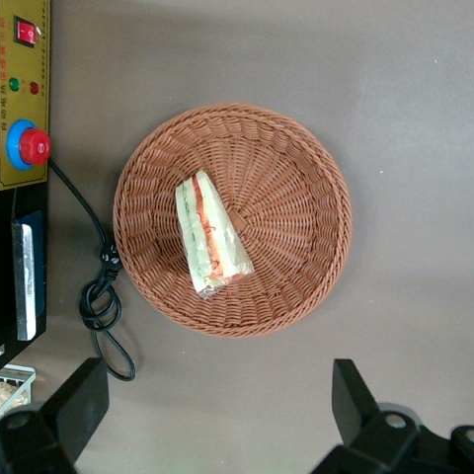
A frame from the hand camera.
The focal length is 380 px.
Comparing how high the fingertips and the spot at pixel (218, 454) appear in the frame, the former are higher.
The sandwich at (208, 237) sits 27.3 centimeters from the gripper's fingertips.
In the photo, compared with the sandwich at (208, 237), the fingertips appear lower.
